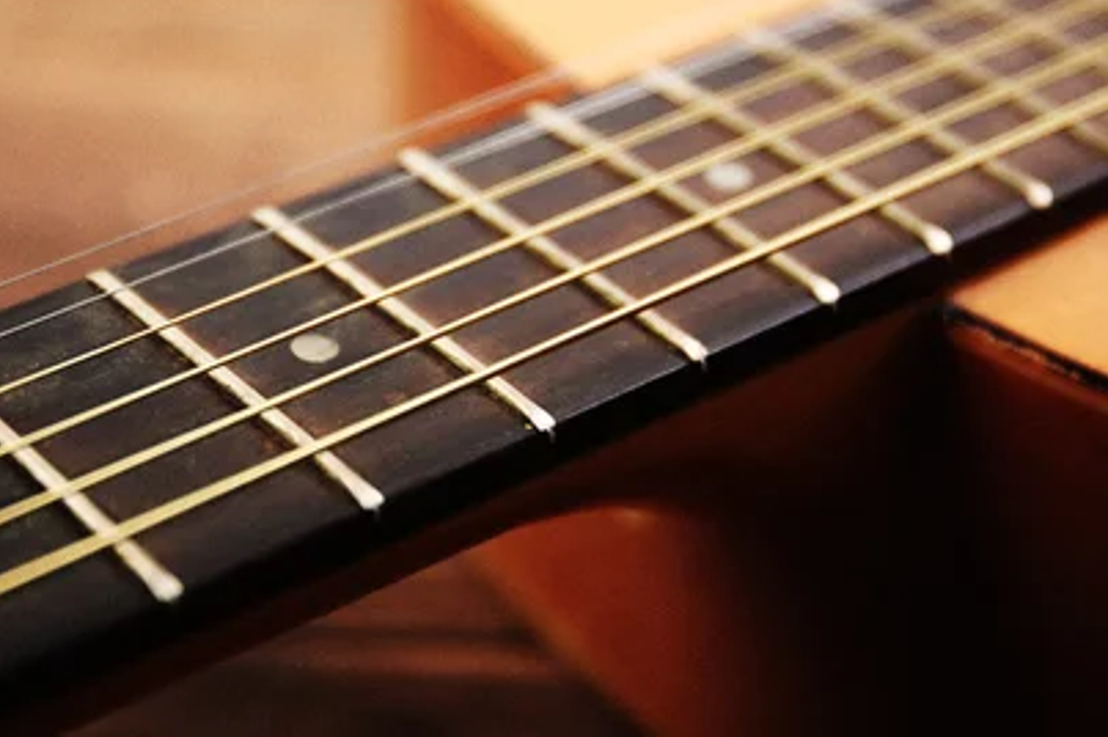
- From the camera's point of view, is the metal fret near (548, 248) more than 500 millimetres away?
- no
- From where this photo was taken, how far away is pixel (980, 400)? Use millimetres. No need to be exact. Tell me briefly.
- Its depth is about 324 millimetres.
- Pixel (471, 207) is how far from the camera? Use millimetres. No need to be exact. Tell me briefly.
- 323 millimetres.
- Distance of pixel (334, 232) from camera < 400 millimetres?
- yes
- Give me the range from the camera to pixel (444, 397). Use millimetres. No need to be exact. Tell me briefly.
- It's roughly 291 millimetres from the lens.
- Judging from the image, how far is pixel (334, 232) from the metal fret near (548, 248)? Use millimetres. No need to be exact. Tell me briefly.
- Somewhere around 25 millimetres.
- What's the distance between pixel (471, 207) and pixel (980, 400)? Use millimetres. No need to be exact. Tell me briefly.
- That's roughly 65 millimetres.
